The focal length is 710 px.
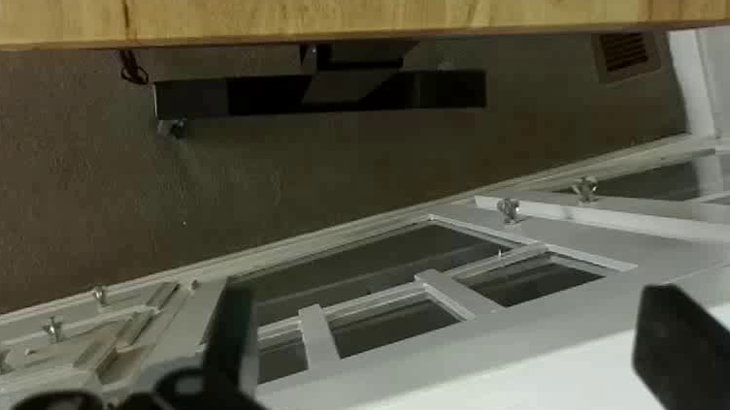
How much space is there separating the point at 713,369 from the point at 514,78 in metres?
1.548

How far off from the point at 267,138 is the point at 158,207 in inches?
10.97

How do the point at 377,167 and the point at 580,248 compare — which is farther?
the point at 377,167

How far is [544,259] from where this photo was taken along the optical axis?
0.742 meters

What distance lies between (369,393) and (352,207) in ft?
3.864

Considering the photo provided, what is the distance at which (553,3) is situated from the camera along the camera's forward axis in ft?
2.067

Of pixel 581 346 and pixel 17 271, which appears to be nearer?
pixel 581 346

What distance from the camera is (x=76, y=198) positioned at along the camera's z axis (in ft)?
4.859

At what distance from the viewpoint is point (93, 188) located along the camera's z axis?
1486 millimetres

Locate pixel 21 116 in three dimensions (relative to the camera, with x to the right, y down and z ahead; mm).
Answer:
(-727, -187, 1465)

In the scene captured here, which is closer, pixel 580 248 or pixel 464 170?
pixel 580 248

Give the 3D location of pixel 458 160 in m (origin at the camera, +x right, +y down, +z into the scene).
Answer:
(0.206, -0.099, 1.602)

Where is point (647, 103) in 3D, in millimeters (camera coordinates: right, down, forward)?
(633, -230, 1661)

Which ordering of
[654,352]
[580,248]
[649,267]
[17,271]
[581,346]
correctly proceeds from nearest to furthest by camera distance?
[654,352] < [581,346] < [649,267] < [580,248] < [17,271]

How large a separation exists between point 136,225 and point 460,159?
2.376 feet

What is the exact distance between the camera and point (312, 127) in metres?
1.555

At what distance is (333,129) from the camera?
5.126 ft

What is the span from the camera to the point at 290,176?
154.6 centimetres

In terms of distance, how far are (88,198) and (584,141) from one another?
1.101 m

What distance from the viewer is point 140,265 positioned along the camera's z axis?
1.501 metres

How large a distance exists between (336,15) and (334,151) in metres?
0.956

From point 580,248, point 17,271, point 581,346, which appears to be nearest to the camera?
point 581,346

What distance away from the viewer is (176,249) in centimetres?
151.0
